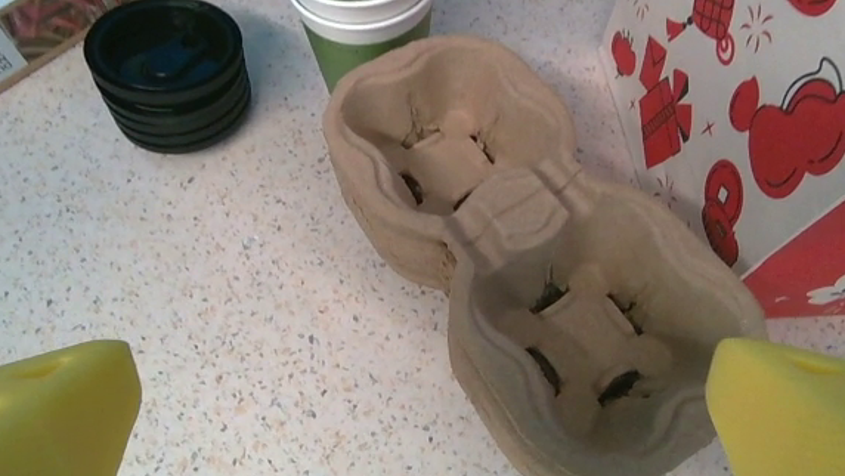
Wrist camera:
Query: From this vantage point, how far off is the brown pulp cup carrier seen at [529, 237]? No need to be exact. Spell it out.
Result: two hundred thirty-eight millimetres
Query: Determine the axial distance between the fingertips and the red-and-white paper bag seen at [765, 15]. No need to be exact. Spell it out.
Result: one hundred seventy-six millimetres
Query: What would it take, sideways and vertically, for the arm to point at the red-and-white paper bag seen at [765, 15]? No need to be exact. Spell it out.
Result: right: one hundred forty-seven millimetres, up: seventeen millimetres
